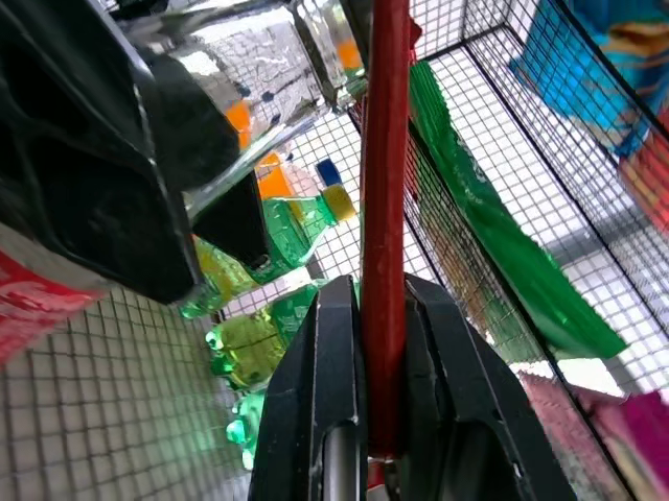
The depth of the opener at (386, 157) is 67mm.
Depth comparison of pixel (651, 56) and pixel (476, 361): the farther is pixel (651, 56).
From where the picture was taken, pixel (484, 362) is about 67mm away.
The camera depth at pixel (36, 448) is 161mm.
Straight-line distance, pixel (36, 448) to the opener at (386, 157): 182mm.
Measured from the camera, pixel (362, 360) is 68mm away.
